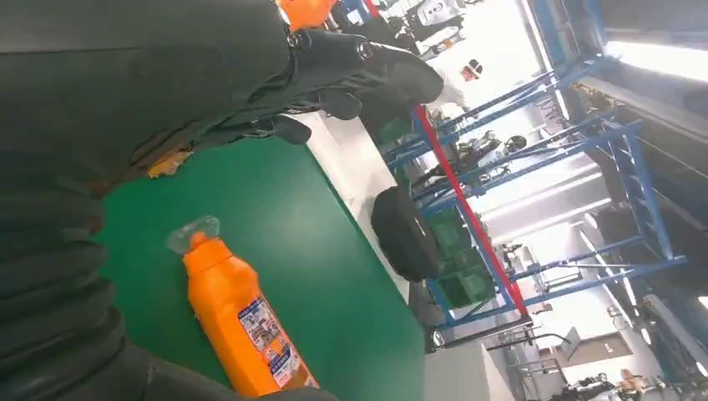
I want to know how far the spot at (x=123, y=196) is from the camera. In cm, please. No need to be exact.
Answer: 37 cm.
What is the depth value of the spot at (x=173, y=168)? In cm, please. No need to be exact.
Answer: 45 cm.
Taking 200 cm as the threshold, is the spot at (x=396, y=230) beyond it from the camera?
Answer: No.
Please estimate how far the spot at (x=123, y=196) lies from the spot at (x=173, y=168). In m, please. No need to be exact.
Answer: 0.08 m.
